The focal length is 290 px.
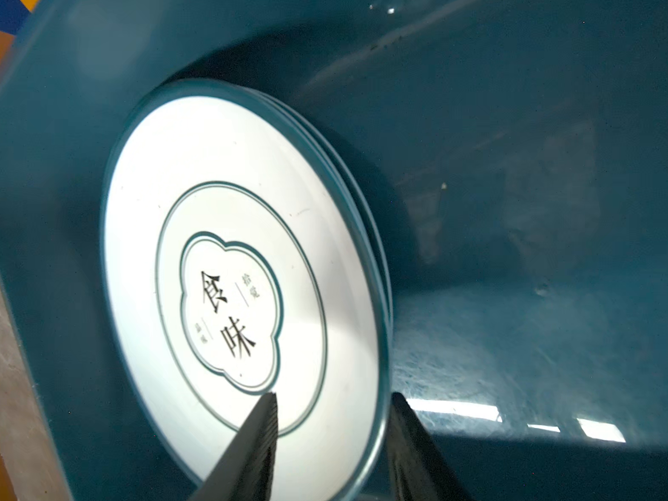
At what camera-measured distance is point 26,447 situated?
437mm

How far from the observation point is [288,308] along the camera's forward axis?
0.387ft

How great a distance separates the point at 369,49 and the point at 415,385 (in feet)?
0.434

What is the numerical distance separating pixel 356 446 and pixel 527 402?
0.066 m

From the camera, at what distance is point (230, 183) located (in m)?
0.120

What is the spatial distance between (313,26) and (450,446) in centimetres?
17.1

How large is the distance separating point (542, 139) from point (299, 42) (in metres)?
0.094

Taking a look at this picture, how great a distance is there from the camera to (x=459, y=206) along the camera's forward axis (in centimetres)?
10.8

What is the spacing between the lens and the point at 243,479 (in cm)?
6.3

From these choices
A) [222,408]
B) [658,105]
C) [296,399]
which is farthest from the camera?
[222,408]

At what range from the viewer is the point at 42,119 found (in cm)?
13.0

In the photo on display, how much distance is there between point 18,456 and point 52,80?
0.652m

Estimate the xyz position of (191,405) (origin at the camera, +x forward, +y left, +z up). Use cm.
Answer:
(16.1, 8.0, -8.1)

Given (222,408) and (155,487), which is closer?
(222,408)

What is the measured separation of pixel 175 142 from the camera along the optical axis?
0.125 metres

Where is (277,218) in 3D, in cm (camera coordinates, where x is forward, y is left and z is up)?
(11.1, 2.2, 1.2)

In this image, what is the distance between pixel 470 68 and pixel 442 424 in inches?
5.24

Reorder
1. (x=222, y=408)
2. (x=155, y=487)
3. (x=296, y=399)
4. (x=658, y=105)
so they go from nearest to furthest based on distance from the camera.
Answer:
(x=658, y=105) < (x=296, y=399) < (x=222, y=408) < (x=155, y=487)

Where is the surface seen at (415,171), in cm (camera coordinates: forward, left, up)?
(11.3, -3.2, 2.9)

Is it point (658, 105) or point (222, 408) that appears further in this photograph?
point (222, 408)

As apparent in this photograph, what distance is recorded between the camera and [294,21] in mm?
105

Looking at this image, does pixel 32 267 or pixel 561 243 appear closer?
pixel 561 243

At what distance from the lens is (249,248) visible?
0.125 metres
